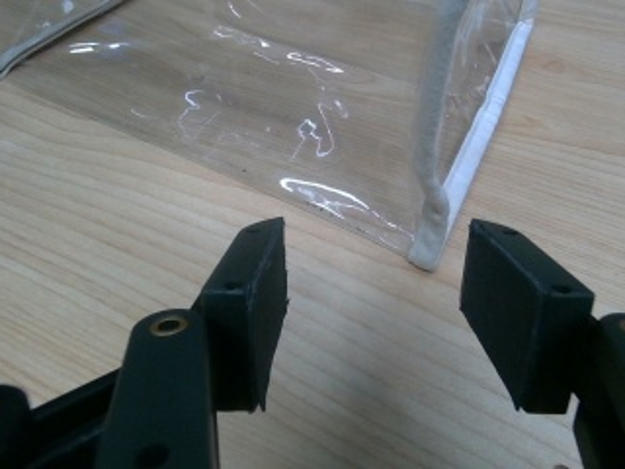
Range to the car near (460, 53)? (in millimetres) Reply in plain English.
I can't spot any car.

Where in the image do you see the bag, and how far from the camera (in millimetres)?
(311, 108), 213 millimeters

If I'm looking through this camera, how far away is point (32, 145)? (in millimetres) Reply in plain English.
198 millimeters from the camera.

